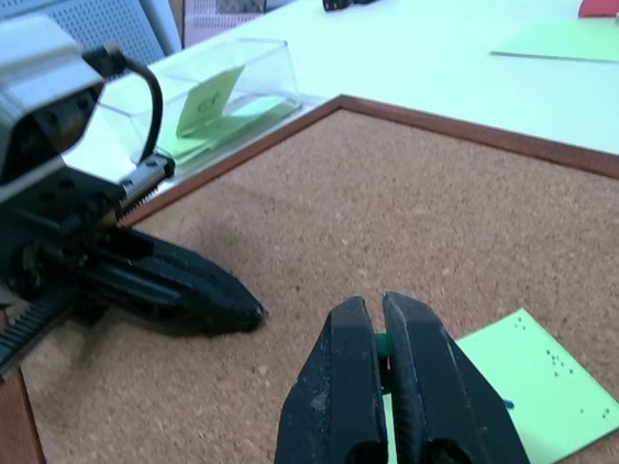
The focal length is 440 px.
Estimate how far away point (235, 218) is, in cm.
25.3
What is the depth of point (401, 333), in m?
0.079
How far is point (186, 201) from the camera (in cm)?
28.1
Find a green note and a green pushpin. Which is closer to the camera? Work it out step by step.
Green note: at (524, 384), depth ≈ 13.9 cm
Green pushpin: at (380, 346), depth ≈ 8.2 cm
Compare the depths: 8.2 < 13.9
Closer: green pushpin
